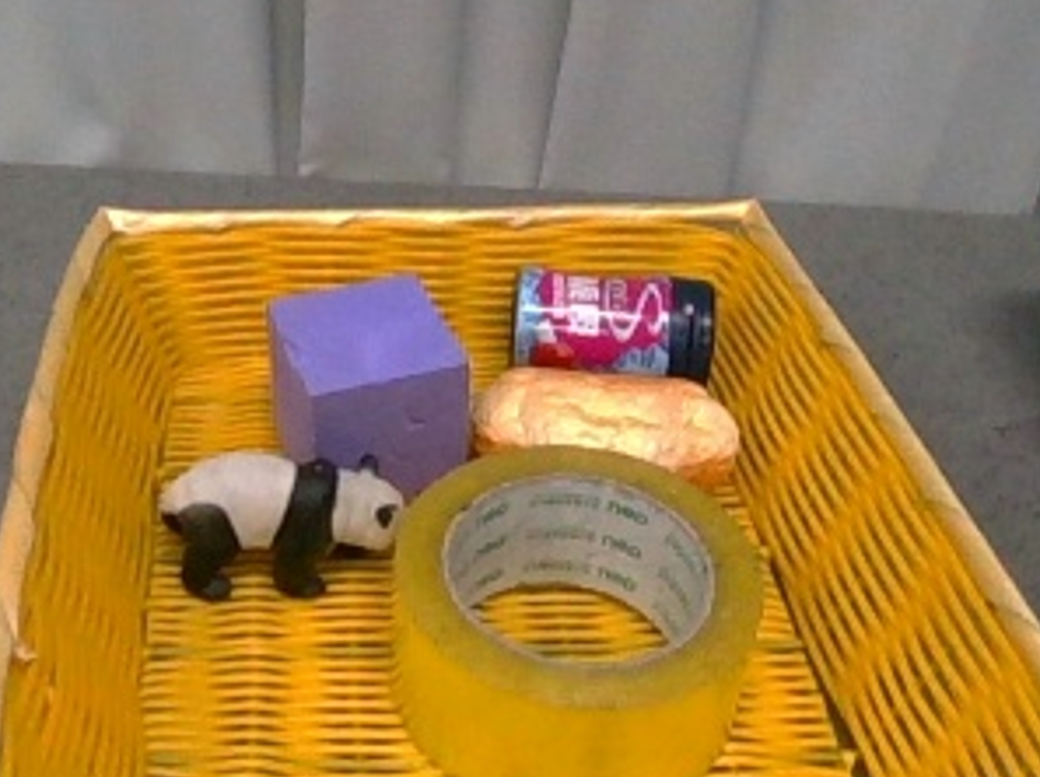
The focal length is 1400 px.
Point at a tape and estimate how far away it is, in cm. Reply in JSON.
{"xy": [562, 736], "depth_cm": 38.2}
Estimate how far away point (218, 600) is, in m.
0.465
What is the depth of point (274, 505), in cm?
45.3
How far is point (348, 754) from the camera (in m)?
0.419
